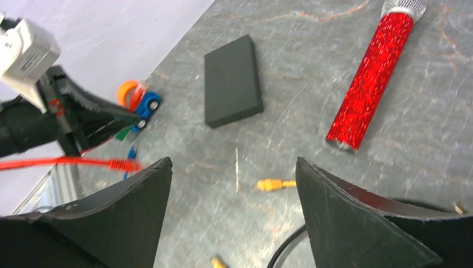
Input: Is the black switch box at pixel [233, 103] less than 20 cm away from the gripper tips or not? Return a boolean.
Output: false
